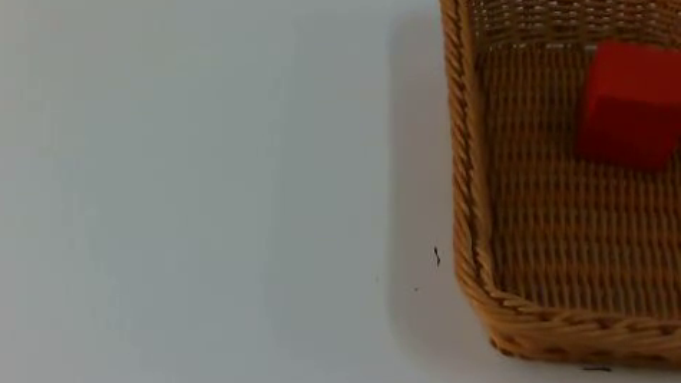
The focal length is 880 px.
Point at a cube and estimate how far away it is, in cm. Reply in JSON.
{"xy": [631, 103], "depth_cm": 47.1}
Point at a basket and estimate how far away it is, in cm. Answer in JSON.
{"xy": [459, 131], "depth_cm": 46.3}
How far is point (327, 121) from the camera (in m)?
0.566
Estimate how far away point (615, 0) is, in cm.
56.4
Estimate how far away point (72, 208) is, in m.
0.525
